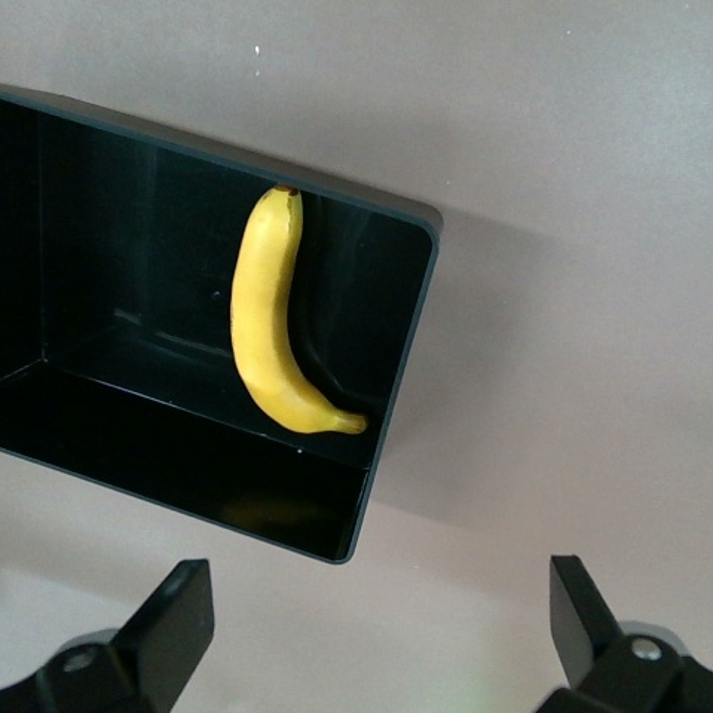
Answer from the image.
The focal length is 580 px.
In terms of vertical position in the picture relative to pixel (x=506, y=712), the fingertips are further up.
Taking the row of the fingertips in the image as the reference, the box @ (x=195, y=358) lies above it.
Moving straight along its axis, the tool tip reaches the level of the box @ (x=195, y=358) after 0.309 metres.
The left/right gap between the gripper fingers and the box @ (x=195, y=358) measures 0.168 metres to the left.
